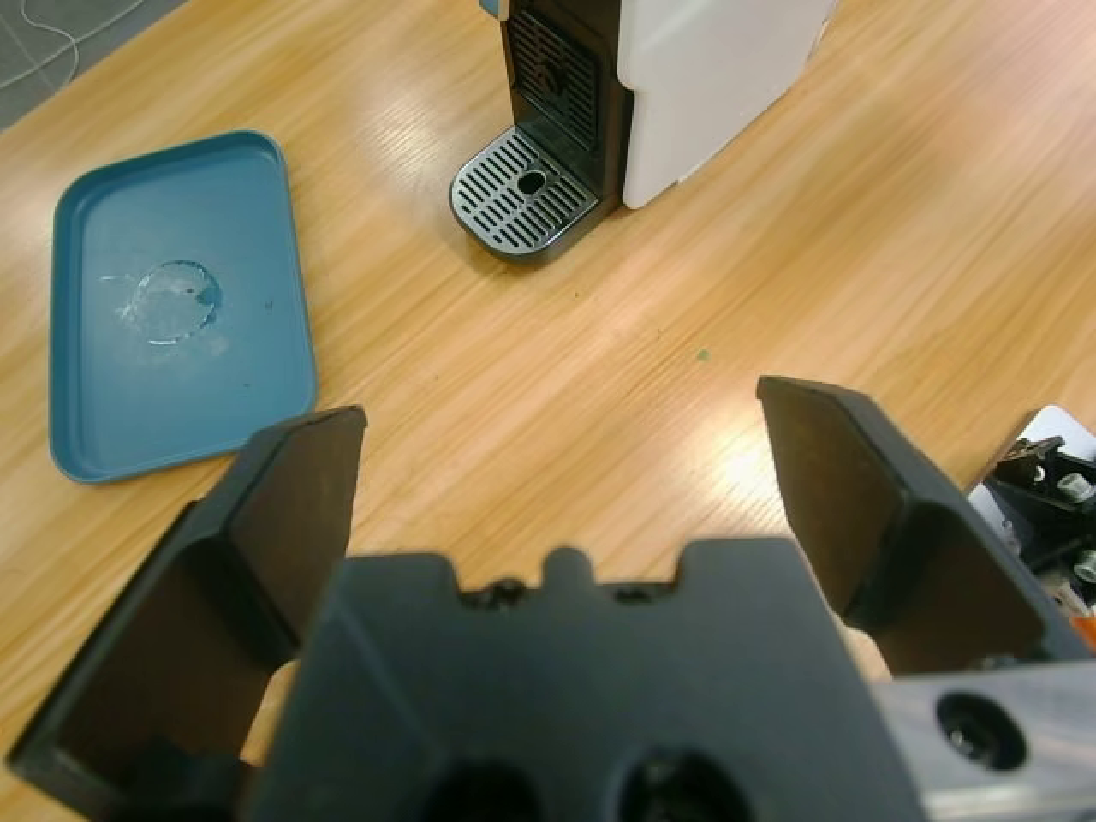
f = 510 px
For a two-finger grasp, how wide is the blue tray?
The blue tray: about 169mm.
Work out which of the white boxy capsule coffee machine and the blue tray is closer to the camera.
the white boxy capsule coffee machine
